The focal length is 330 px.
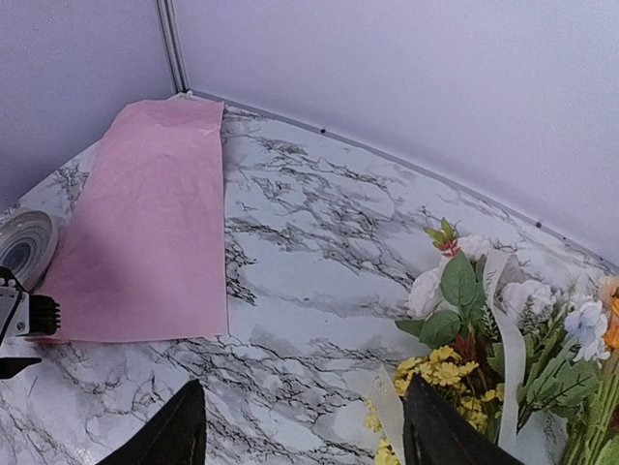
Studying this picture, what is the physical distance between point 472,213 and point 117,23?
2.620 ft

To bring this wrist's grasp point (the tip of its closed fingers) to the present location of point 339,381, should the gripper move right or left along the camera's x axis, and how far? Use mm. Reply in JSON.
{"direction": "right", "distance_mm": 35}

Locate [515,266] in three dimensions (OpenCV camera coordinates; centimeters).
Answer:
(22.2, 3.8, 29.5)

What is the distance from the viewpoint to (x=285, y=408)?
0.898 feet

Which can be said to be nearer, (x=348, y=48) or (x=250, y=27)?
(x=348, y=48)

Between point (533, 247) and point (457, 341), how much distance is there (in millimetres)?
237

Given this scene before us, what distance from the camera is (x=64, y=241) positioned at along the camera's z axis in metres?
0.424

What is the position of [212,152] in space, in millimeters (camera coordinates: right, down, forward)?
(-144, -124, 515)

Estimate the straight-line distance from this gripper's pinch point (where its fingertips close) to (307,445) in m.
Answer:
0.207

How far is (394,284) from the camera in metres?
0.360

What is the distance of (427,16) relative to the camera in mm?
365

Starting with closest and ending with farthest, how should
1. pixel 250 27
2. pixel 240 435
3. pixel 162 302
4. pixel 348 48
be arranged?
1. pixel 240 435
2. pixel 162 302
3. pixel 348 48
4. pixel 250 27

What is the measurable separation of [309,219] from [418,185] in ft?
0.582

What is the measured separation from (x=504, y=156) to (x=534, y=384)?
13.10 inches

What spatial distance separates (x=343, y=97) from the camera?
1.770 ft

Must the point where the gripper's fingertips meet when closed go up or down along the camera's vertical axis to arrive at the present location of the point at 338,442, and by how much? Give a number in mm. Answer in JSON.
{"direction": "down", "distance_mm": 133}

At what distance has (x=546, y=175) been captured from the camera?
0.387 m

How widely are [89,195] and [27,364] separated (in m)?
0.328

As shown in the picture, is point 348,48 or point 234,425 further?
point 348,48

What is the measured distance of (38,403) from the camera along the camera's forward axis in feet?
0.845

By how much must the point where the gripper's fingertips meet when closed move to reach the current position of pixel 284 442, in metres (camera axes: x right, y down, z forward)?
(-0.016, 0.134, 0.159)

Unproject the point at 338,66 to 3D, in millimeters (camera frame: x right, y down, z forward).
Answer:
(60, -270, 504)

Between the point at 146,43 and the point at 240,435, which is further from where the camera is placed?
the point at 146,43

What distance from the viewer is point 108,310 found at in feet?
1.130

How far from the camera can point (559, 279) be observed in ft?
1.143

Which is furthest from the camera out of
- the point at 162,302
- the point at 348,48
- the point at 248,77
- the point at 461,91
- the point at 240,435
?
the point at 248,77

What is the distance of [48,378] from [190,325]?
19.2 cm
